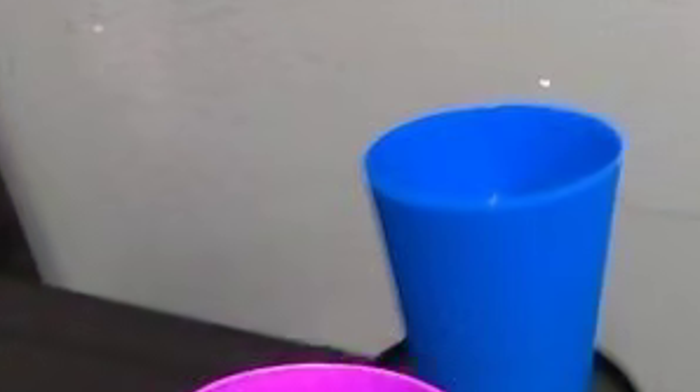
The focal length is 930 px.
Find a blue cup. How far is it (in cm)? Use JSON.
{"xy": [501, 245], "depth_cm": 20.9}
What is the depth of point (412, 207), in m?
0.215
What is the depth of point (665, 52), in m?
0.575
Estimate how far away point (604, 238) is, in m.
0.221
